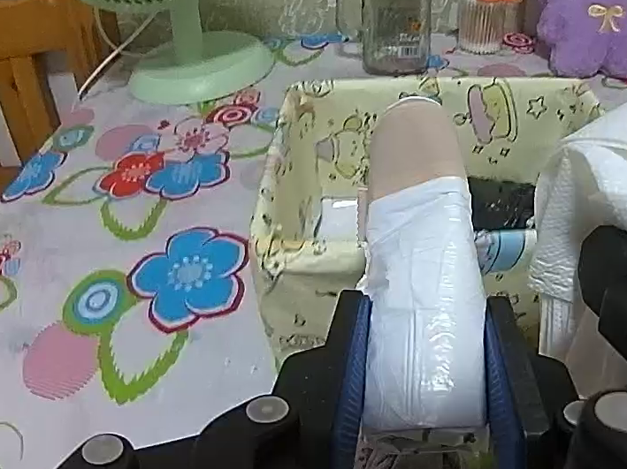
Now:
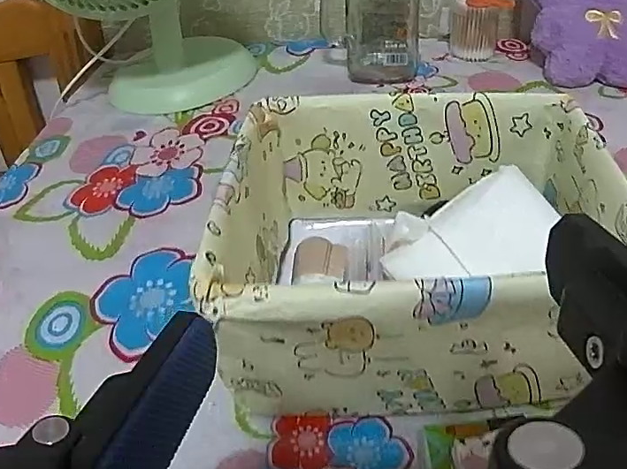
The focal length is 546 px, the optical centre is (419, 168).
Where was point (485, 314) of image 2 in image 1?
[518, 266]
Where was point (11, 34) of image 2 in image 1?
[29, 29]
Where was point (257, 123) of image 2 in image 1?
[294, 104]
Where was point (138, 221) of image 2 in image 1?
[170, 203]
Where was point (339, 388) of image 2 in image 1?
hidden
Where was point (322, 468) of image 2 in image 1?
hidden
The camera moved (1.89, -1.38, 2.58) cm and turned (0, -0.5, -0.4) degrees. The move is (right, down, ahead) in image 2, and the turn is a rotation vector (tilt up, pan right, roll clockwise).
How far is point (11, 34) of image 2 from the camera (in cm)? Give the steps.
Same point in image 1: (29, 29)
Lens distortion: too large to triangulate
Depth by eye ≈ 57.1 cm
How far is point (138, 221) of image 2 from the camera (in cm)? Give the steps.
Same point in image 1: (170, 203)
Lens distortion: too large to triangulate
Depth by eye ≈ 36.6 cm
